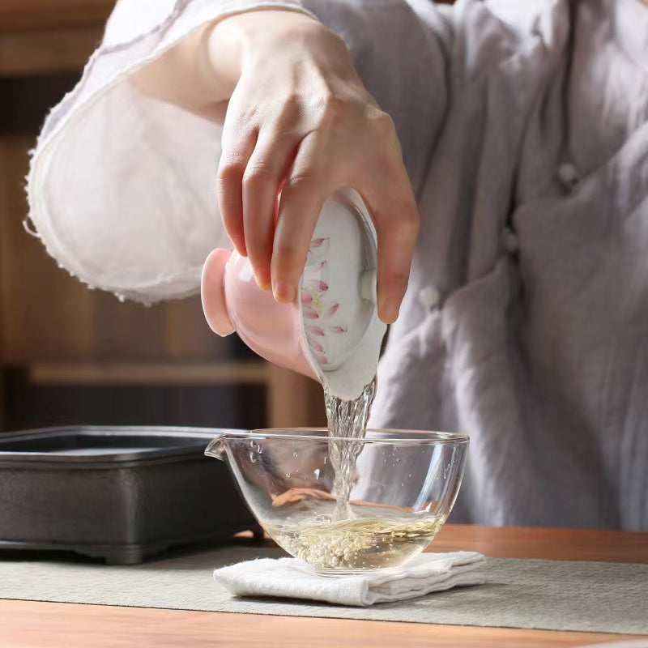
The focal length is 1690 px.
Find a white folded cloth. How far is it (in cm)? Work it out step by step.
Position in the image: (352, 586)
Edges: (216, 581), (481, 576)
Size in pixels = sqrt((481 - 216)^2 + (581 - 576)^2) = 265 px
Physical size: about 12.3 cm
Distance = focal length * physical size / size in pixels = 1690 * 12.3 / 265 = 78.4 cm
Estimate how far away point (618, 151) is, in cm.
112.6
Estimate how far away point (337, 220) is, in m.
0.839
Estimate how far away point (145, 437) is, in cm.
103.0
